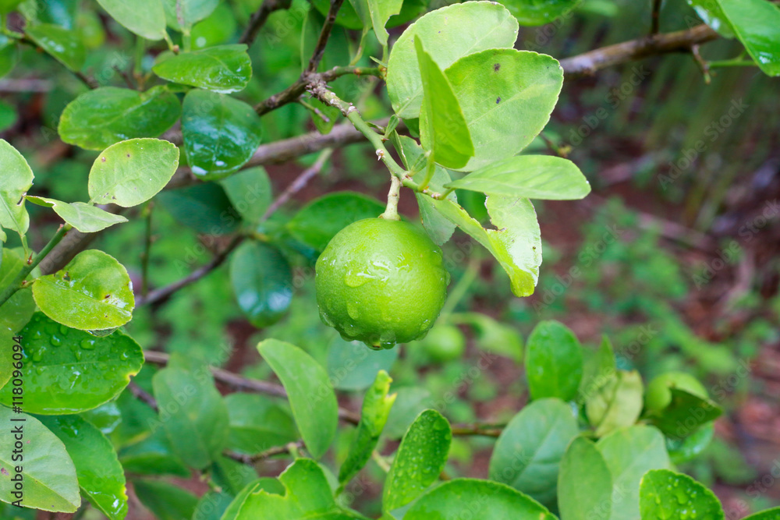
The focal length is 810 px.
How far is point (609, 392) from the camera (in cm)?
39.0
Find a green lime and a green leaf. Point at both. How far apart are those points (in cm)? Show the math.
Green lime: pixel (381, 282), depth ≈ 27.0 cm
Green leaf: pixel (528, 178), depth ≈ 24.7 cm
Offset across the image ≈ 5.6 cm
Depth offset = 27.0 − 24.7 = 2.3 cm
Straight-line distance = √(offset across the image² + depth offset²) = √(5.6² + 2.3²) = 6.1 cm
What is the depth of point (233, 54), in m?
0.313
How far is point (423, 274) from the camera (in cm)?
27.4
